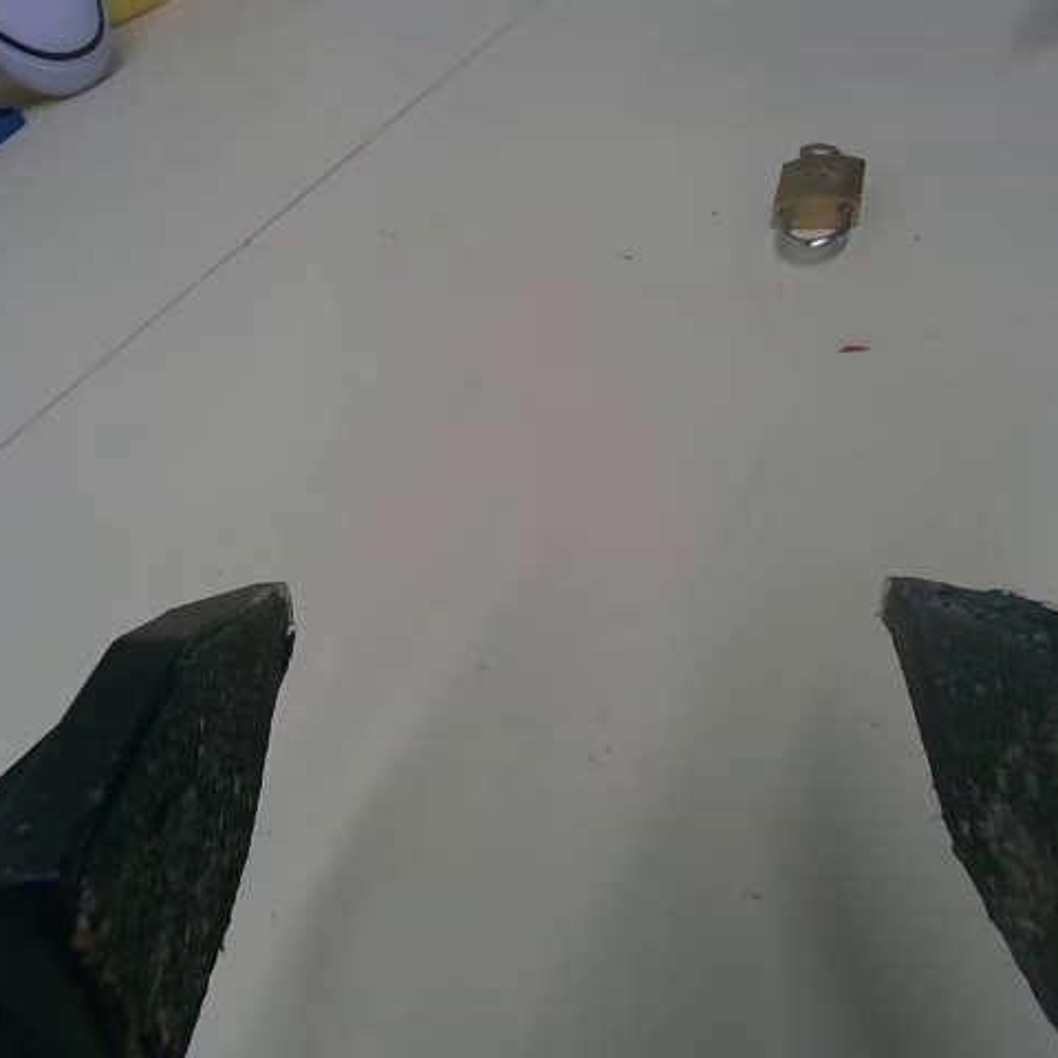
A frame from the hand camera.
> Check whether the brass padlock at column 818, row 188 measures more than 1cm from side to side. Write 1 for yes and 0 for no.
1
